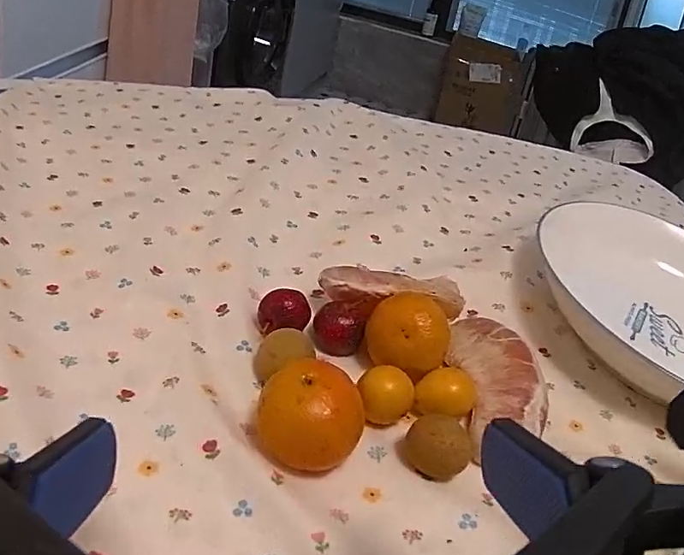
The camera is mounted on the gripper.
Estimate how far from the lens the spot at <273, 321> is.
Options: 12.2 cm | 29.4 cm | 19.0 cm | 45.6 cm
29.4 cm
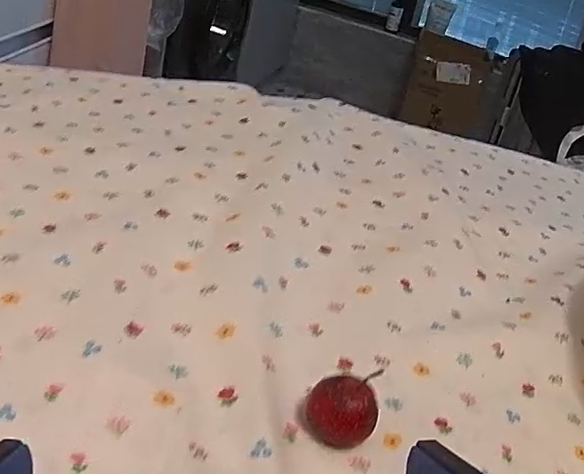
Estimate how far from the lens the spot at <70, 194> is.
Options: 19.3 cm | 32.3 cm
32.3 cm
